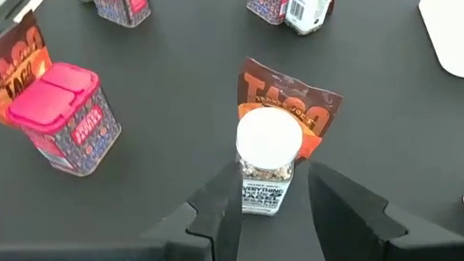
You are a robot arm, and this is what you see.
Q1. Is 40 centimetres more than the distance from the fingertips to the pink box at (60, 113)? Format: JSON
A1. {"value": true}

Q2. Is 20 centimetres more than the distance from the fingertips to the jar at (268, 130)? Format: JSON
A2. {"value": true}

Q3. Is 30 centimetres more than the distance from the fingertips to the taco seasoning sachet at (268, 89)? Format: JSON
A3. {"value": true}

